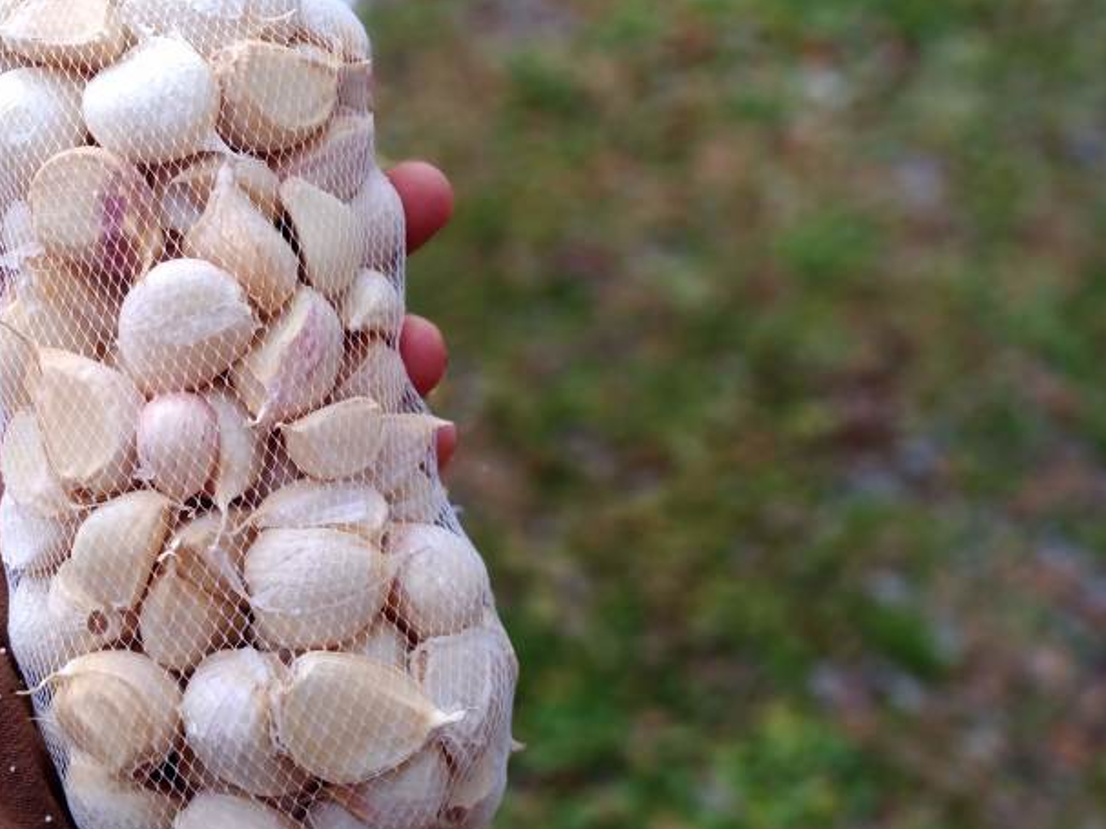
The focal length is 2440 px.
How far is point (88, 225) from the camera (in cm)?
46.1
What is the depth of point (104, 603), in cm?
44.9
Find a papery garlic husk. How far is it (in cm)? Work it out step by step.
Location: (352, 716)
Endpoints: (274, 709), (458, 720)
Apparent size = √((458 - 274)² + (720 - 709)²) = 184 px
True size ≈ 3.3 cm
Depth = focal length · true size / apparent size = 2440 · 3.3 / 184 = 43.8 cm
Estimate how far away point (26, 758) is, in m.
0.465
